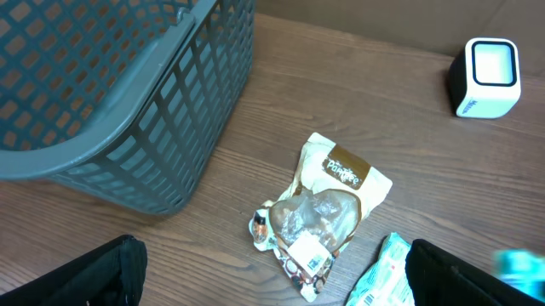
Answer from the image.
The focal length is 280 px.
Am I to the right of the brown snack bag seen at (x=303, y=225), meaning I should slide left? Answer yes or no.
no
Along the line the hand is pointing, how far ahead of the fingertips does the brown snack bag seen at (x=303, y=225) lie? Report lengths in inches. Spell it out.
nine inches
